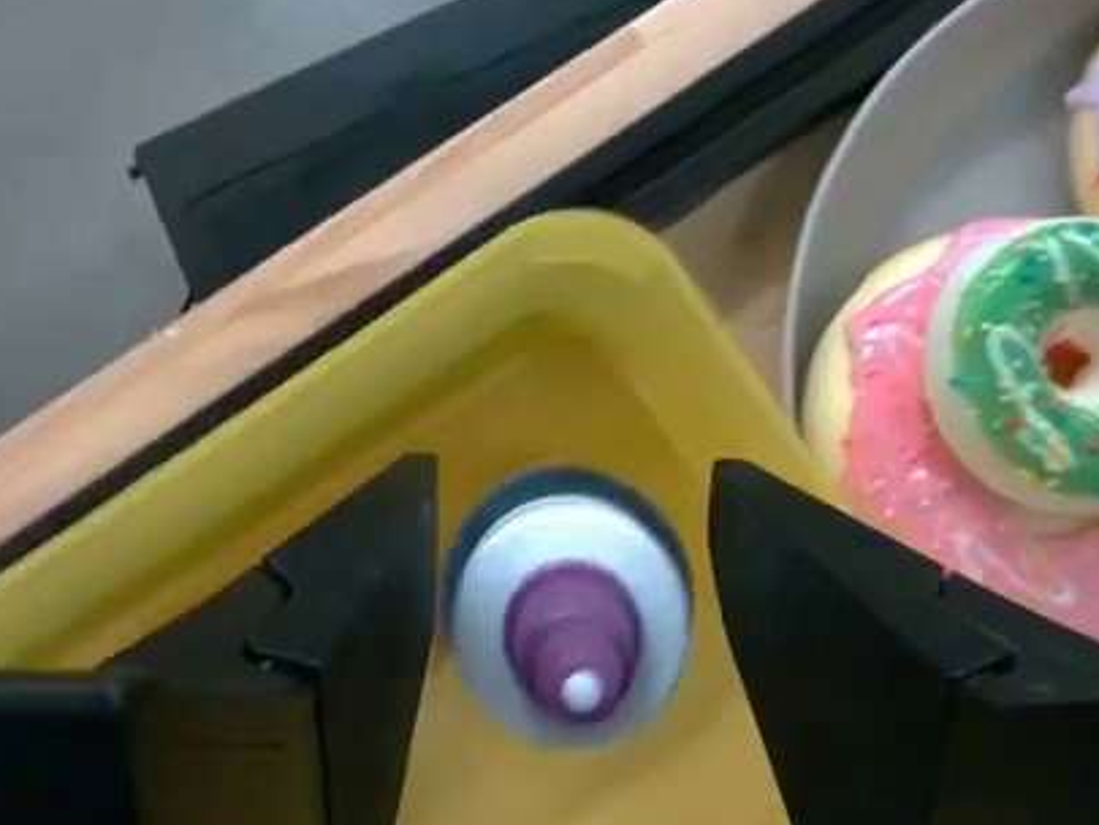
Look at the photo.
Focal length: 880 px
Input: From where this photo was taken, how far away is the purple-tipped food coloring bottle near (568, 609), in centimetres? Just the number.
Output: 9.0
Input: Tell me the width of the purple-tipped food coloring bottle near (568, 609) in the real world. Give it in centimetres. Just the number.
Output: 2.8
